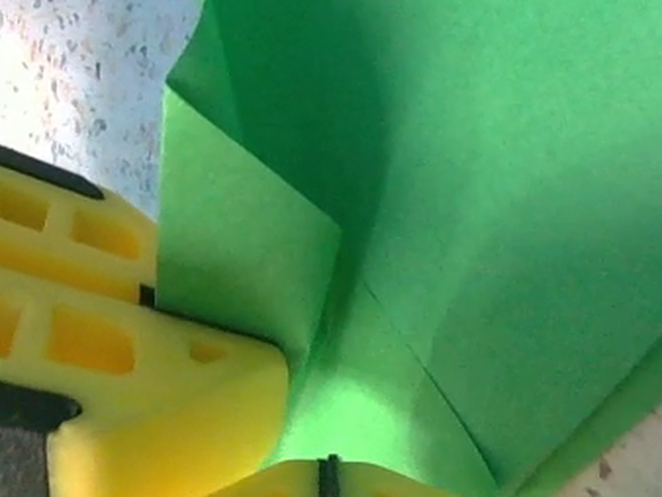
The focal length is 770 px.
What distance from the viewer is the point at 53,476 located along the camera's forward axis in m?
0.07

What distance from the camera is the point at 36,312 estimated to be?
0.273ft

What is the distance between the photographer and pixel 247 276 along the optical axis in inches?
3.83

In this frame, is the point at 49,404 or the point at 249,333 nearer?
the point at 49,404

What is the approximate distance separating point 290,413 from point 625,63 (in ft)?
0.23

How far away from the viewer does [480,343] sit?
97 mm

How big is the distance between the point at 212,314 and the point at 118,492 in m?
0.03

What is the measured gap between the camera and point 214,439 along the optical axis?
0.09m

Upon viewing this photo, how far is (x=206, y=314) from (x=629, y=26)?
0.06 meters

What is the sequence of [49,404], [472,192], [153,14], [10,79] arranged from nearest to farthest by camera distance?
[49,404]
[472,192]
[153,14]
[10,79]

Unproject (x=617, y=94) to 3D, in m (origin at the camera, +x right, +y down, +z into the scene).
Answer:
(0.031, -0.016, 0.081)

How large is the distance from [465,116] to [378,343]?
3.4 cm

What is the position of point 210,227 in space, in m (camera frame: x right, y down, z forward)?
(-0.014, -0.003, 0.092)

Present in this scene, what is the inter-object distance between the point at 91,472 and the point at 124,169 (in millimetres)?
94

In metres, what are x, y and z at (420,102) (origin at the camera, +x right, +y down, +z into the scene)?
(0.011, -0.019, 0.099)

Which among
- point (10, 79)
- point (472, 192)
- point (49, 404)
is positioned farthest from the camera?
point (10, 79)

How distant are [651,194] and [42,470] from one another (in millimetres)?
66

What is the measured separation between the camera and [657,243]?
0.08 metres

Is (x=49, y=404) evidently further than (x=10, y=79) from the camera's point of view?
No

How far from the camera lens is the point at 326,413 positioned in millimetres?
115

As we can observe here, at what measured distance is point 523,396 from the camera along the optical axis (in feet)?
0.31

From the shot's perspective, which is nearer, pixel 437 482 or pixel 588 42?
pixel 588 42

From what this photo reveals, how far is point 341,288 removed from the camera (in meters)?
0.11
